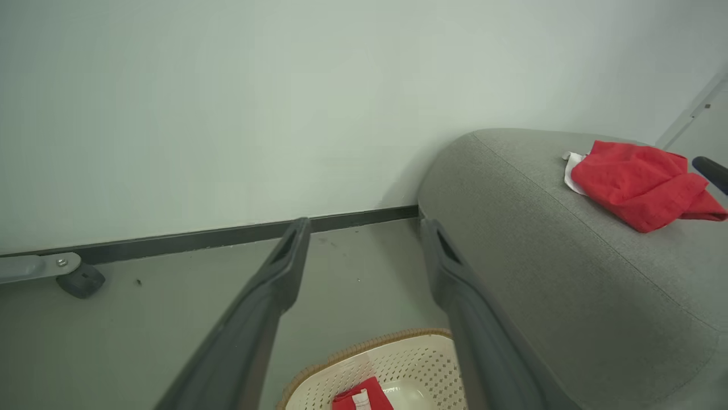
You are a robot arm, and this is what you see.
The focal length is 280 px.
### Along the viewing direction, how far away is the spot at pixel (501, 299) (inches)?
Roughly 20.3 inches.

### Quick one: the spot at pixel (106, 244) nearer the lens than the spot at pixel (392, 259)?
Yes.

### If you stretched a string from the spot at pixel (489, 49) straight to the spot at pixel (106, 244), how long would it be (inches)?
Roughly 32.4 inches.

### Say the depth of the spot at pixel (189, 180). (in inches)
Roughly 18.8 inches.

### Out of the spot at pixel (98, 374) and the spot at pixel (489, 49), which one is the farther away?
The spot at pixel (489, 49).

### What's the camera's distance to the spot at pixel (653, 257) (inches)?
Roughly 14.6 inches.

